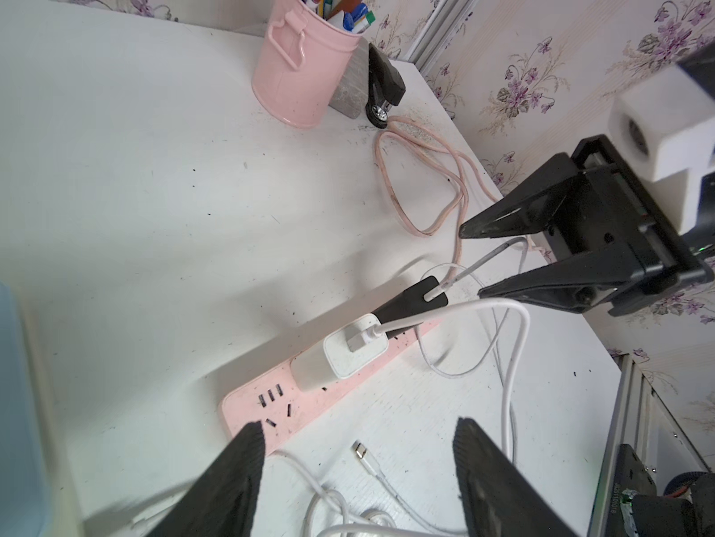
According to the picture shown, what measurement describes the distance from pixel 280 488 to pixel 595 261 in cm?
24.3

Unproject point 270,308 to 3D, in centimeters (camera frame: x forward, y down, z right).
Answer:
(25.9, 3.2, -7.4)

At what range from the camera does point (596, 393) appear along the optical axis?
0.474 metres

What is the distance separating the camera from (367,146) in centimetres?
42.9

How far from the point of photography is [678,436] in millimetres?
557

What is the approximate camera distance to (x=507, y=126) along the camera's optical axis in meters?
0.625

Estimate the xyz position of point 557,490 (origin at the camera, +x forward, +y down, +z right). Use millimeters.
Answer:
(345, 239, 231)

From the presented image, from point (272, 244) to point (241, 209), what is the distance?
0.042 metres

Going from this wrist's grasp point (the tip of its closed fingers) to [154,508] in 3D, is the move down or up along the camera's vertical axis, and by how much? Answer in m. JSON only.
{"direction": "down", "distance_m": 0.079}

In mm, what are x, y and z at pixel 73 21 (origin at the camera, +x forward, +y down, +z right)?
(275, -210, -258)

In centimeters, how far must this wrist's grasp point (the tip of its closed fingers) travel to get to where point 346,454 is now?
17.2

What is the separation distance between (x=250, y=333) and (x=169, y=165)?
15.6 centimetres

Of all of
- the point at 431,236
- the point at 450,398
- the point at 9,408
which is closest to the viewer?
the point at 9,408

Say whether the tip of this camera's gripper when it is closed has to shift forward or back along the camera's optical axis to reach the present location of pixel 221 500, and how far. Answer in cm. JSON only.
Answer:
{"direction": "back", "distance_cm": 2.8}

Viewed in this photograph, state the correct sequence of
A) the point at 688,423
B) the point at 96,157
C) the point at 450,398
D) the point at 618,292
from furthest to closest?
the point at 688,423 → the point at 450,398 → the point at 96,157 → the point at 618,292

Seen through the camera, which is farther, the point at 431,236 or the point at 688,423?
the point at 688,423

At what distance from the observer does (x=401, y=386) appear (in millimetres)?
294

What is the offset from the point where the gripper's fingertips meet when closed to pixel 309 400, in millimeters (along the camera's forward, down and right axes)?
(121, 39, -36)

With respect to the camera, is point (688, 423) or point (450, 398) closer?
point (450, 398)

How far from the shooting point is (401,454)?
0.873 feet

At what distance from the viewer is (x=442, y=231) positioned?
438 millimetres

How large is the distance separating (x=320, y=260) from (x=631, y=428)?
1.893 ft

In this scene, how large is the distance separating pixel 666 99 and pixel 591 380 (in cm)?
50.7

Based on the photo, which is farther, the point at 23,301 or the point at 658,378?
the point at 658,378

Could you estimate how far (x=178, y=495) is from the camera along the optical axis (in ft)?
0.603

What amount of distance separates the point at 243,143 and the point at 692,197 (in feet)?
1.123

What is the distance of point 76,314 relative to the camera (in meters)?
0.194
